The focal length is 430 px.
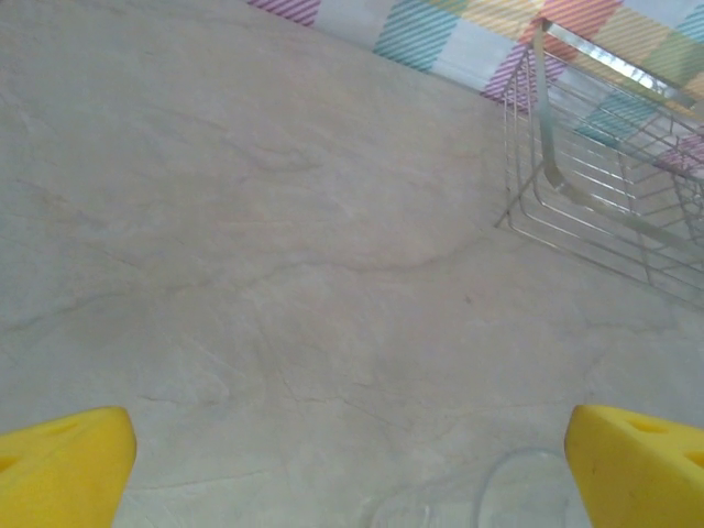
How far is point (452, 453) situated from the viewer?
0.337 metres

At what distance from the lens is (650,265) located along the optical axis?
0.556 metres

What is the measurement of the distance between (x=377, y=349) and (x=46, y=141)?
12.63 inches

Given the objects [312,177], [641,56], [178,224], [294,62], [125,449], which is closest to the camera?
[125,449]

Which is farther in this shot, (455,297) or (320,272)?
(455,297)

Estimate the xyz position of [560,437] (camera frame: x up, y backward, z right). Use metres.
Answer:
(-0.152, -0.379, 0.190)

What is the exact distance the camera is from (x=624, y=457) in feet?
0.247

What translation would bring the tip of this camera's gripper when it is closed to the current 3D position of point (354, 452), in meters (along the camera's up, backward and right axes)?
(-0.100, -0.219, 0.006)

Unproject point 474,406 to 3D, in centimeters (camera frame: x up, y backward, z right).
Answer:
(-12.0, -36.5, 10.9)

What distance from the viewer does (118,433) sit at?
0.088 m

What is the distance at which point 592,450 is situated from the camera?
8.5 cm

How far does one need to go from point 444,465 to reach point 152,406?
218mm

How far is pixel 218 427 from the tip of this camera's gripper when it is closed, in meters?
0.226

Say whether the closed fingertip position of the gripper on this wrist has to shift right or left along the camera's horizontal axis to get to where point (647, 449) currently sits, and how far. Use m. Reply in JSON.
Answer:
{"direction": "right", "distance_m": 0.048}

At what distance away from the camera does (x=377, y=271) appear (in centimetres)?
40.1

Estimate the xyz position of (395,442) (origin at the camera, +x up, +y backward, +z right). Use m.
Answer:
(-0.134, -0.326, 0.038)

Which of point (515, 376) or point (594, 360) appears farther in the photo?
point (594, 360)

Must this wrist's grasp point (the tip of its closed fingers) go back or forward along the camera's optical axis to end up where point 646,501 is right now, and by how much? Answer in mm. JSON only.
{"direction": "back", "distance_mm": 22}

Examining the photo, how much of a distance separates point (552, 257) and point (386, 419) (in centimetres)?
29.5

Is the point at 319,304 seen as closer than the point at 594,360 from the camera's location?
Yes

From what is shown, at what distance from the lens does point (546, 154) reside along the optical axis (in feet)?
1.385

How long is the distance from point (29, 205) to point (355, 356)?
0.273 m

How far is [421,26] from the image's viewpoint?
22.10 inches

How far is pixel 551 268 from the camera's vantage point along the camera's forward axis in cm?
48.9

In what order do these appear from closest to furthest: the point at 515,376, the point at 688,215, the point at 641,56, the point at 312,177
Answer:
the point at 515,376 → the point at 312,177 → the point at 641,56 → the point at 688,215

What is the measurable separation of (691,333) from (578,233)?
0.587 feet

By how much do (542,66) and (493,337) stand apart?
33.4 cm
